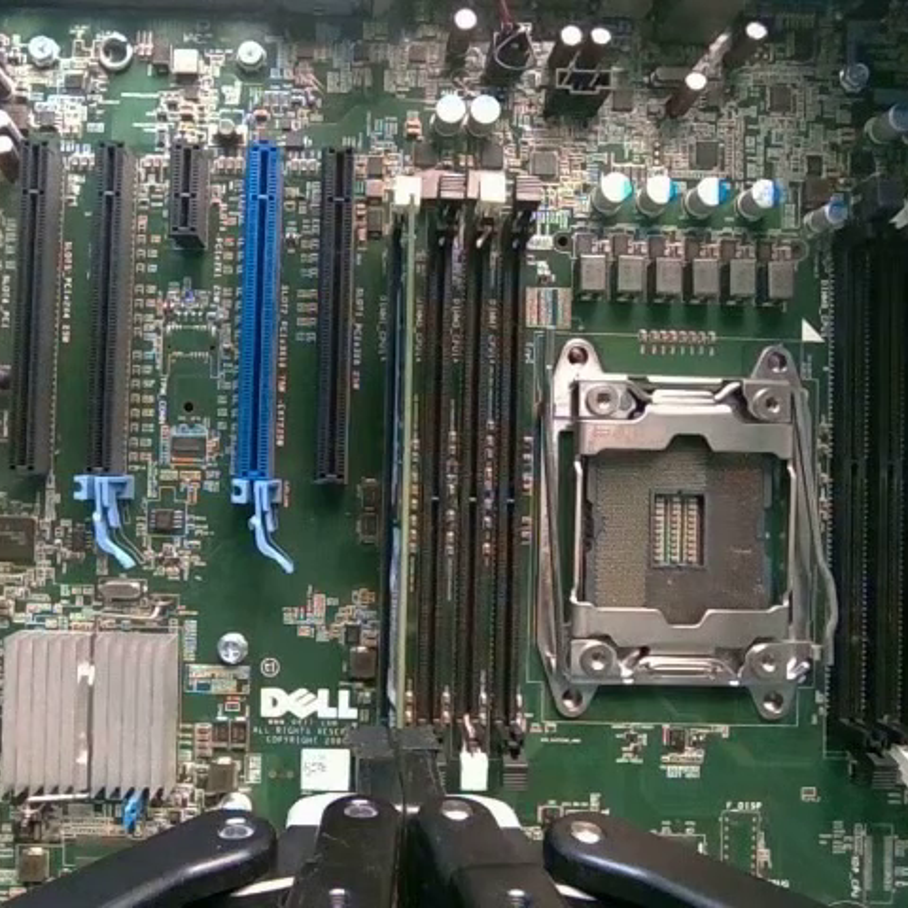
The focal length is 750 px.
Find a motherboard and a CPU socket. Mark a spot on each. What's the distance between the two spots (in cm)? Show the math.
Motherboard: at (483, 496), depth ≈ 20.4 cm
CPU socket: at (672, 576), depth ≈ 20.3 cm
Difference across the image ≈ 5.6 cm
Depth difference = 20.4 - 20.3 = 0.1 cm
Total distance = √(difference across the image² + depth difference²) = √(5.6² + 0.1²) = 5.6 cm
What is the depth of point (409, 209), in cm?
18.2
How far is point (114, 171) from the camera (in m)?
0.199
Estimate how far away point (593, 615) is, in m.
0.200
